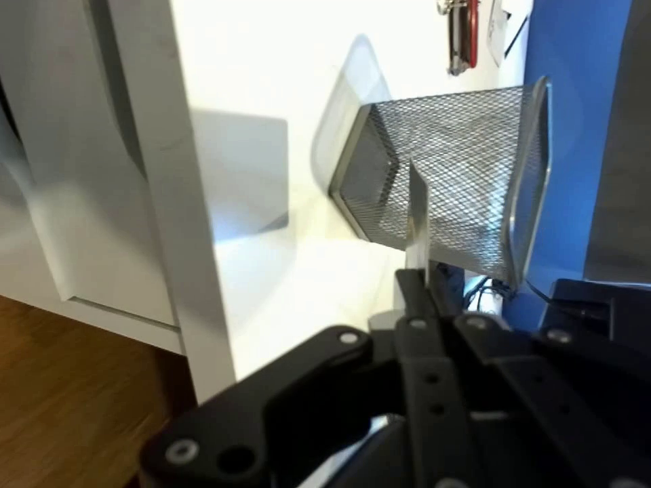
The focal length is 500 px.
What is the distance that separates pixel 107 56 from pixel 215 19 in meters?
0.047

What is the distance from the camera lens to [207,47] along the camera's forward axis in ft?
0.627

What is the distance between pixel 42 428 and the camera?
0.977m

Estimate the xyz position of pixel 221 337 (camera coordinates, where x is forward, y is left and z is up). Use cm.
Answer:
(23.3, 4.9, -4.4)

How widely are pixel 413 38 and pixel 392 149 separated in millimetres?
125

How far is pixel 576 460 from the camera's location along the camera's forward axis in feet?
0.242

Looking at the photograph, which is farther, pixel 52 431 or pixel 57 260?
pixel 52 431

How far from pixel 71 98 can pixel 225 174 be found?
3.28 inches

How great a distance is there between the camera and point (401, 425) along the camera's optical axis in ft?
0.293

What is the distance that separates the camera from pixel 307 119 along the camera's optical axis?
0.266 metres

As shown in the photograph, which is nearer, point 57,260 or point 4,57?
point 4,57

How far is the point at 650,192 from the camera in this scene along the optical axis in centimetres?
75.2

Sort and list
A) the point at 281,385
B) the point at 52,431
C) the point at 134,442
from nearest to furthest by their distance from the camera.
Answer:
1. the point at 281,385
2. the point at 52,431
3. the point at 134,442

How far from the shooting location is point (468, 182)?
0.268 metres

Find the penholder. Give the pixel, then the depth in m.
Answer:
(453,155), 0.281 m

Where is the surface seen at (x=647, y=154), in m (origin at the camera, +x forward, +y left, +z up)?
(0.735, -0.475, 0.133)

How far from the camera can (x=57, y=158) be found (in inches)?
10.16

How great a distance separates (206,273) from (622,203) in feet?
2.529

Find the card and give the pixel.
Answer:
[418,216]
